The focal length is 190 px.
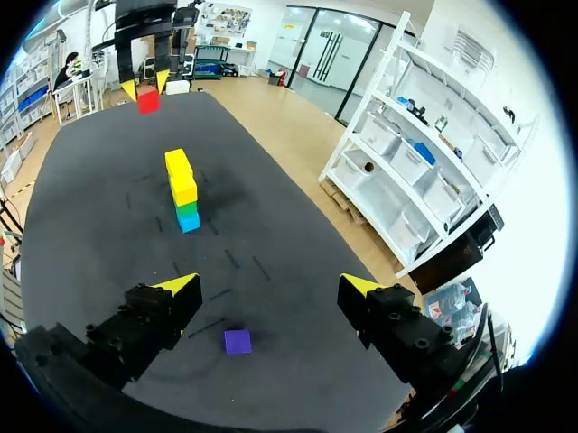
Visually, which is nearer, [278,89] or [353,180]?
[353,180]

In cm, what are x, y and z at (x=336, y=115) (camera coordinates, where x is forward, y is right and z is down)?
(295.2, 104.7, -166.3)

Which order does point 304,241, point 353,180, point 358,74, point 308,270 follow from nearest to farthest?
point 308,270 < point 304,241 < point 353,180 < point 358,74

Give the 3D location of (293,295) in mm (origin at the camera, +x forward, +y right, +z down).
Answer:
(271, 26, 131)

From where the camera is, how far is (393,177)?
44.67 inches

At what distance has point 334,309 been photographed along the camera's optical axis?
27.1cm

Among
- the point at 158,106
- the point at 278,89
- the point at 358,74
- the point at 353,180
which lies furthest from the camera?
the point at 278,89

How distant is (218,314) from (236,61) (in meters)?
4.204

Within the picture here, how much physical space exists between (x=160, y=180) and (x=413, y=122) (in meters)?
1.391

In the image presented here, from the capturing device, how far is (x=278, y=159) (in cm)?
174.7

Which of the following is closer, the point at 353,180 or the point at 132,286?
the point at 132,286

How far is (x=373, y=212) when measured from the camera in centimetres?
141.0

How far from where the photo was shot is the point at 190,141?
1.404ft

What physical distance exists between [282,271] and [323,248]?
0.321 feet

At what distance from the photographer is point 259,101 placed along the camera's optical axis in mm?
2551

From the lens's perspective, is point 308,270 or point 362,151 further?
point 362,151

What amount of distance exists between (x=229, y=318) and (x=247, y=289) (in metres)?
0.052

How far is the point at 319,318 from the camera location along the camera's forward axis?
0.256 meters

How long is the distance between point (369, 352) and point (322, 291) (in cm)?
15.0

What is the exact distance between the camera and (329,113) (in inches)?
121.53

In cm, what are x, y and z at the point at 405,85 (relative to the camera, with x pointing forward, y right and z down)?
(110.2, 112.4, -109.2)

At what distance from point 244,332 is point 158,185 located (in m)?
0.301

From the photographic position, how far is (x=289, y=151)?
1888 millimetres
